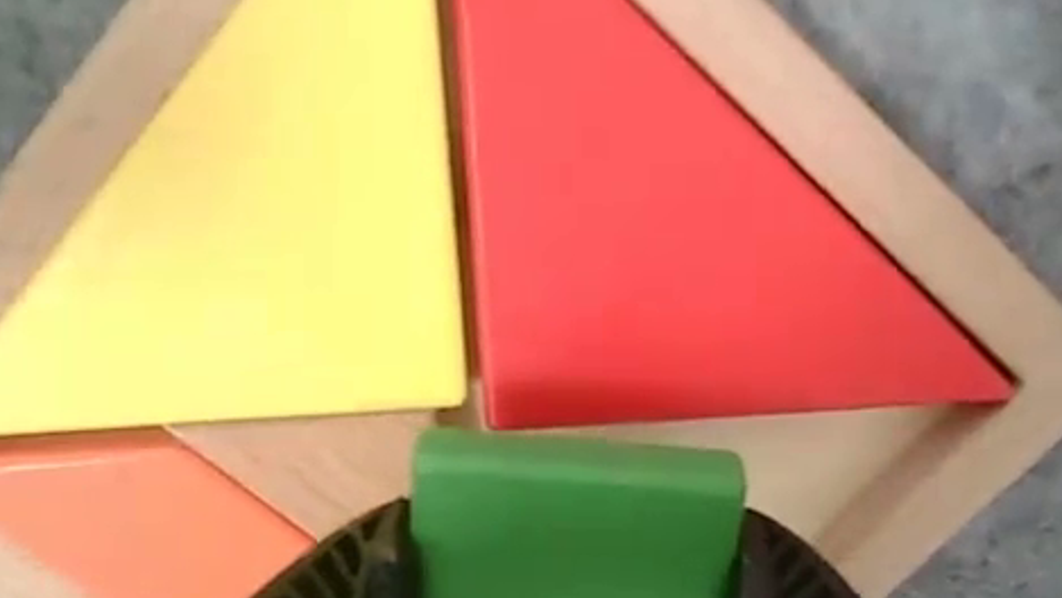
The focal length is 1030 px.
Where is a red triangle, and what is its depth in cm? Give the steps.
Location: (648, 218)
Edges: (478, 369), (735, 107)
Size in pixels = √((735 - 478)² + (369 - 107)²) = 367 px
Real size ≈ 4.5 cm
Distance from the camera = focal length · real size / size in pixels = 1030 · 4.5 / 367 = 12.6 cm
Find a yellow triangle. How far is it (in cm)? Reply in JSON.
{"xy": [243, 266], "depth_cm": 12.6}
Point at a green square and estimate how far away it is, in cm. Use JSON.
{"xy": [578, 583], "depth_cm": 11.3}
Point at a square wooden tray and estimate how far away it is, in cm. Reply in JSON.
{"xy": [1045, 388], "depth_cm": 13.4}
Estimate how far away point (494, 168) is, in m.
0.122
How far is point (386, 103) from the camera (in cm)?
12.0
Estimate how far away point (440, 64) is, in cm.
12.0
